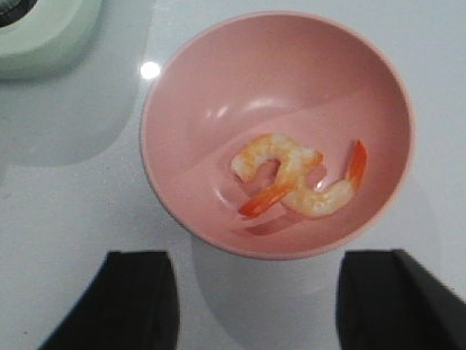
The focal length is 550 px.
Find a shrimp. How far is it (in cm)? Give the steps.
Pixel: (308, 202)
Opposite edges: (294, 210), (366, 163)
Span in pixels = sqrt((366 - 294)^2 + (210 - 163)^2) = 86 px
Physical span: about 4.6 cm
Distance = focal length * physical span / span in pixels = 550 * 4.6 / 86 = 29.4 cm
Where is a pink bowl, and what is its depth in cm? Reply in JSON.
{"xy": [294, 74], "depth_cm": 31.8}
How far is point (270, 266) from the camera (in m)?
0.302
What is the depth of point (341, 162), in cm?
30.7
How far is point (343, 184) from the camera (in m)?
0.298
